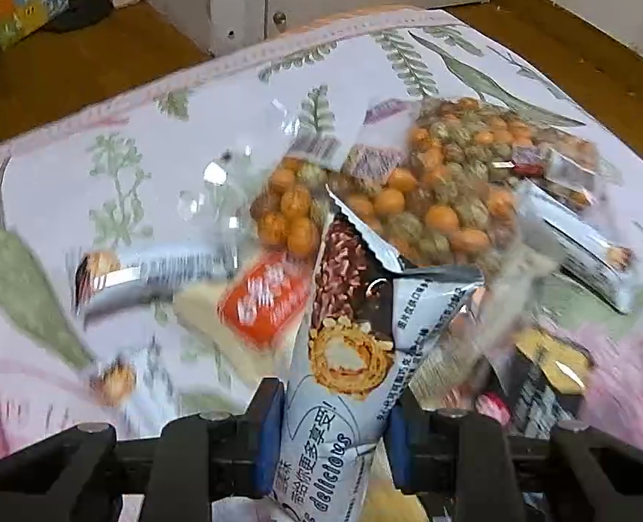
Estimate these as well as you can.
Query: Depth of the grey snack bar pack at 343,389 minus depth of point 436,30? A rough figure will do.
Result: My estimate is -43 cm.
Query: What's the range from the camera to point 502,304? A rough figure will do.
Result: The camera is 28 cm from point 502,304.
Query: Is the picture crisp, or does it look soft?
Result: It looks rather soft and blurry, with fine details smeared.
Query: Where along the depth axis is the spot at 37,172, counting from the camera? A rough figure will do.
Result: It's 38 cm away.
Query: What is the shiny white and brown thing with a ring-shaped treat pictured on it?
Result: A wrapped snack packet
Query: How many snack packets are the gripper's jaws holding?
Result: The gripper is holding one snack packet.
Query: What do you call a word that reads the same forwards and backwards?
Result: A palindrome
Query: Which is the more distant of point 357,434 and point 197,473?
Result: Point 357,434 is further away.
